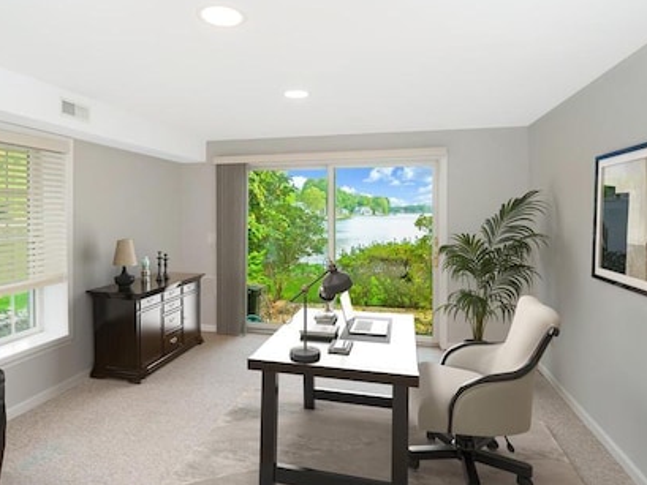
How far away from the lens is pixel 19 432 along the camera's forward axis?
2840mm

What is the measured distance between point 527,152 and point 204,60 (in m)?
3.52

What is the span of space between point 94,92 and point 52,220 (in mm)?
1129

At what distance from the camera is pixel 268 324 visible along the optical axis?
214 inches

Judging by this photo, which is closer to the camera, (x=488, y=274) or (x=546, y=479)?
(x=546, y=479)

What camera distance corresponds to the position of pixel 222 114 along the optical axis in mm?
3820

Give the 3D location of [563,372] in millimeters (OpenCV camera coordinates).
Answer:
(1890, 1024, 3766)

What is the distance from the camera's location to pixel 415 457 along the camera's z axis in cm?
263

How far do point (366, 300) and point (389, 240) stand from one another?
2.44 feet

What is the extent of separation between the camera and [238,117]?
3.96 meters

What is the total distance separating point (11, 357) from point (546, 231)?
441 cm

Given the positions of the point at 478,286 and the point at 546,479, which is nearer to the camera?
the point at 546,479

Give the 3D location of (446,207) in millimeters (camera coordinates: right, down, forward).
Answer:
(1278, -377, 4840)

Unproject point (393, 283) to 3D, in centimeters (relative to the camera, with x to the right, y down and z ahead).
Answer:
(76, 45, 514)

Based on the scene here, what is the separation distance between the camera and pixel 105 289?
12.5ft

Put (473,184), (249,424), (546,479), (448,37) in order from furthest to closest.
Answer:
(473,184) > (249,424) > (546,479) > (448,37)

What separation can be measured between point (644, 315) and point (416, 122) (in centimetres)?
251

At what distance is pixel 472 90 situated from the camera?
326 cm

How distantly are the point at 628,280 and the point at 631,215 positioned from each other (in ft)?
1.19

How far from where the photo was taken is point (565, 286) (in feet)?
12.1

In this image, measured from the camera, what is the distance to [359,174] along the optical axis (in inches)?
201

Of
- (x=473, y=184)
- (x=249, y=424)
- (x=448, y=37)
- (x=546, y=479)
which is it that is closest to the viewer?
(x=448, y=37)

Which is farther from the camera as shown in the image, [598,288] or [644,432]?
[598,288]
